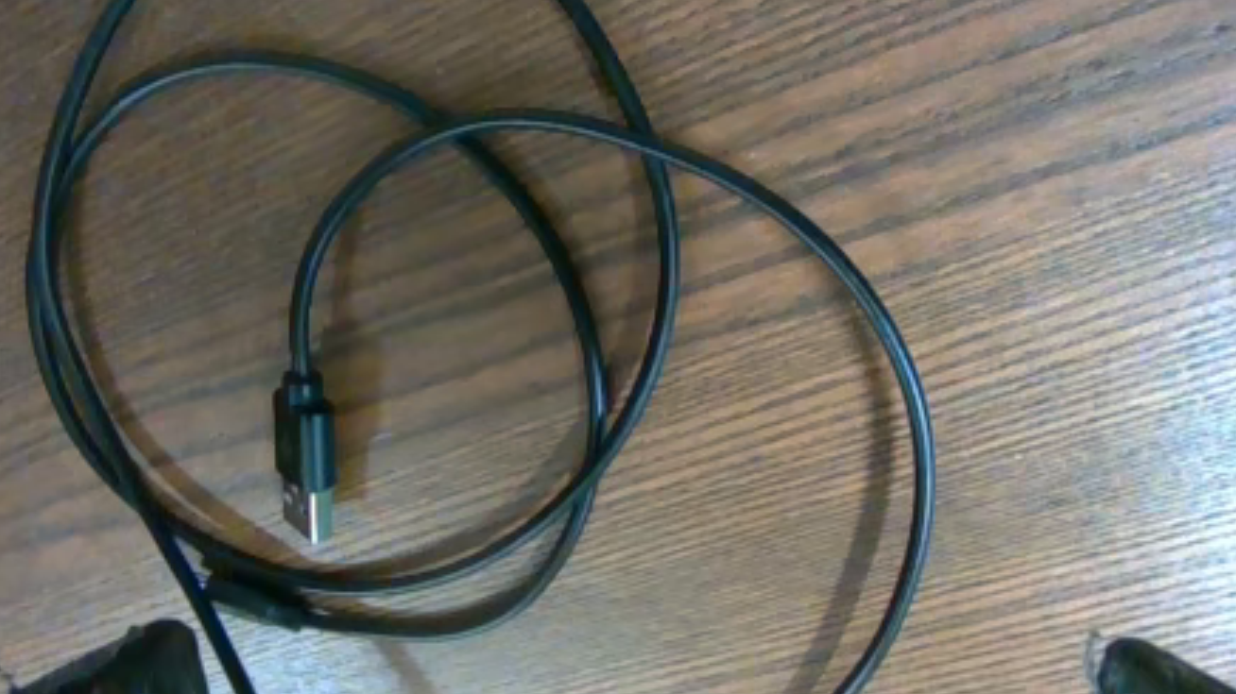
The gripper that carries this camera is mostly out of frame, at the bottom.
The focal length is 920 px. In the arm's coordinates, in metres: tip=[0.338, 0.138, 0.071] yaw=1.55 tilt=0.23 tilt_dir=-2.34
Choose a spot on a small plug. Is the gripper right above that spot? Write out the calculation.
Small plug: at (301, 409)
Going straight down, the gripper lands at: (731, 416)
Gap right in the image: about -0.082 m
Gap up in the image: about -0.002 m
Image right, in the arm's axes = (cos(yaw), sin(yaw)) = (cos(1.55), sin(1.55)) = (0.021, 1.000)
Image up, in the arm's axes = (-sin(yaw), cos(yaw)) = (-1.000, 0.021)
Move = gap right * image right + gap up * image up = -0.082 * (0.021, 1.000) + (-0.002) * (-1.000, 0.021) = (0.000, -0.082) m
Target = tip + move = (0.338, 0.138) + (0.000, -0.082) = (0.338, 0.056) m
Length of the move = sqrt(0.000^2 + (-0.082)^2) = 0.082 m
Lined up (within 0.02 m)? 0.082 >= 0.02, so no
